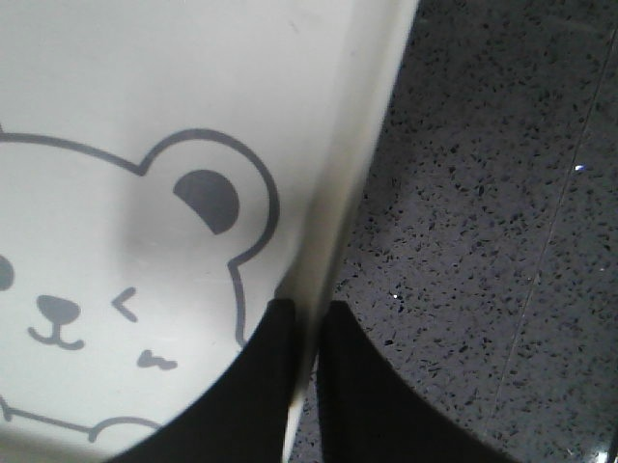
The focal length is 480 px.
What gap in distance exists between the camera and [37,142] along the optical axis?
0.123 metres

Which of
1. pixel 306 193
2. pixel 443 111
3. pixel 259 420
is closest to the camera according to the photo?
pixel 259 420

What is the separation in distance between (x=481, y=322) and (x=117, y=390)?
150 mm

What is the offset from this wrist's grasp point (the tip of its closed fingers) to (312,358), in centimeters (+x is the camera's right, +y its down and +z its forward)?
(0.0, 0.5, -0.2)

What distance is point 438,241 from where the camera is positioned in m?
0.211

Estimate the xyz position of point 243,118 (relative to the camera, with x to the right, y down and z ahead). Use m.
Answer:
(-0.017, -0.025, 0.120)

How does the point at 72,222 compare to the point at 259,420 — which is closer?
the point at 259,420

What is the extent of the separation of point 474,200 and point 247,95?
4.98 inches

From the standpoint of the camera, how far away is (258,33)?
11.8 centimetres

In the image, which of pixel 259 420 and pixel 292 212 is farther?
pixel 292 212

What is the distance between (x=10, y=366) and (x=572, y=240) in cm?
21.3

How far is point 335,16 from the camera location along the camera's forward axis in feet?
0.388

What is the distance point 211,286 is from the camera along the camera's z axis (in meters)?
0.130

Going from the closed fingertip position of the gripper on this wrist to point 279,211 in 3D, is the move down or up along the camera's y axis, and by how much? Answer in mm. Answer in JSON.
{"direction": "up", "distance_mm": 31}

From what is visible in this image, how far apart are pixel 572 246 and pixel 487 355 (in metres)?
0.060

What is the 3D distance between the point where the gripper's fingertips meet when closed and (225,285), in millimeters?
27

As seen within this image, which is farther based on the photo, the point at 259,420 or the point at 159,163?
the point at 159,163

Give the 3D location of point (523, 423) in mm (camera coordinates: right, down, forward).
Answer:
(95, 92, 215)

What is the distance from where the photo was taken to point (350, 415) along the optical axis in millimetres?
70

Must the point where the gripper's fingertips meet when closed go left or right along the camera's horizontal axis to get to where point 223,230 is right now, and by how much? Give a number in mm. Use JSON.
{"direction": "left", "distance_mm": 23}

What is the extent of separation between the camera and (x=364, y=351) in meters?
0.091

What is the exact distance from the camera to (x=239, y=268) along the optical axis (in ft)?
0.422

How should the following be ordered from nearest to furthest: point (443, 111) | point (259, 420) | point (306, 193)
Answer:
1. point (259, 420)
2. point (306, 193)
3. point (443, 111)

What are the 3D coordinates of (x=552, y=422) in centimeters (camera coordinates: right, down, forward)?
(10.7, 9.1, 21.4)

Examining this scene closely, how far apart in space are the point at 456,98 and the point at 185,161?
0.430ft

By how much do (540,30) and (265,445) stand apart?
0.203m

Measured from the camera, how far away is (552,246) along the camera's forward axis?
0.208 m
